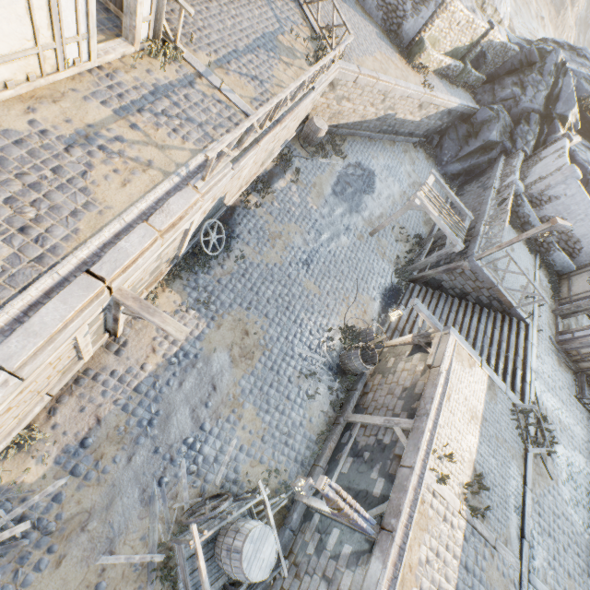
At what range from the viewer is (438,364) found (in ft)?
29.9

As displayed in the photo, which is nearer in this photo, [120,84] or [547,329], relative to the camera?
[120,84]

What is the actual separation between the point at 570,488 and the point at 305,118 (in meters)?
18.5

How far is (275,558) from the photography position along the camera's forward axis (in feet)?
20.6

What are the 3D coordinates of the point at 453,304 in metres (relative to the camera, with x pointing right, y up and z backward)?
(7.54, -0.46, -14.06)

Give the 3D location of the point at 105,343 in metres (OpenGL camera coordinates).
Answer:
(-4.91, -1.25, -7.64)

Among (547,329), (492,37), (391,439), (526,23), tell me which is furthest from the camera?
(526,23)

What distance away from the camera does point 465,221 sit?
47.1 ft

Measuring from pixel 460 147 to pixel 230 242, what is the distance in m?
20.6

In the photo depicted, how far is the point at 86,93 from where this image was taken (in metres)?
6.28

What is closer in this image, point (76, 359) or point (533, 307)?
point (76, 359)

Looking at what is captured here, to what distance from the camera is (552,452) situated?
31.9 ft

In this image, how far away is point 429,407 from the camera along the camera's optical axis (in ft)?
26.5

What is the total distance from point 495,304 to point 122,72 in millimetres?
15888

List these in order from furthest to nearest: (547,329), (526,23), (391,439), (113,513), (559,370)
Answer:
(526,23)
(547,329)
(559,370)
(391,439)
(113,513)

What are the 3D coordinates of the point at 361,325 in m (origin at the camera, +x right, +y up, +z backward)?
(2.84, -1.31, -12.52)

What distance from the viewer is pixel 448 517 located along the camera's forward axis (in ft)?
23.2

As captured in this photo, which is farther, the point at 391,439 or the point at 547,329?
the point at 547,329

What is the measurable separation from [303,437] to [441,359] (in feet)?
16.3

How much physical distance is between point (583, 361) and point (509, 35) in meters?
27.9

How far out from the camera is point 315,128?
566 inches

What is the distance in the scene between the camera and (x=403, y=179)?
1916 cm

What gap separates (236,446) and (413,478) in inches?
183
